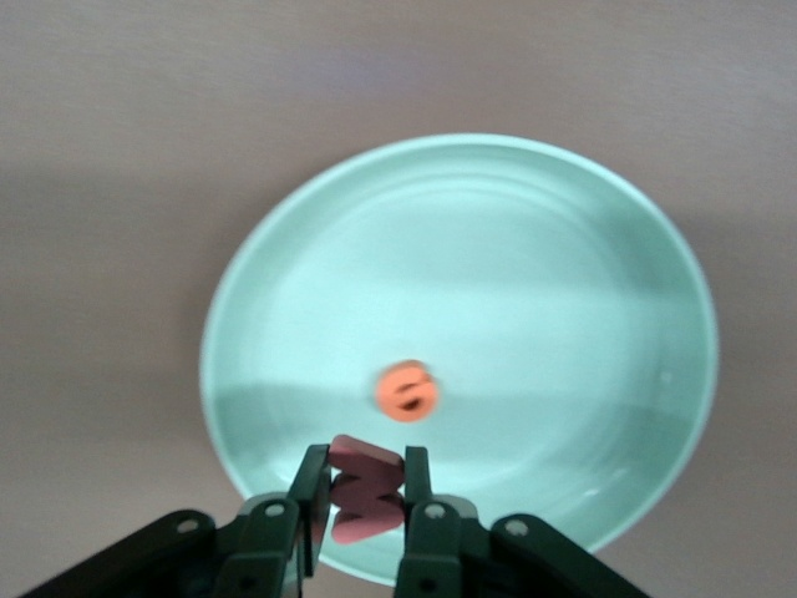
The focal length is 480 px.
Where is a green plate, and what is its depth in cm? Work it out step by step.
Position in the image: (496, 261)
Opposite edges: (217, 291), (715, 368)
Apparent span = √((715 - 217)² + (368 - 291)²) = 504 px
True span ≈ 19.0 cm
Distance from the camera = focal length × true span / apparent span = 480 × 19.0 / 504 = 18.1 cm
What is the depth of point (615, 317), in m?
0.198
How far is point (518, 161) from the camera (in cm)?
16.6
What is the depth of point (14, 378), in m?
0.210
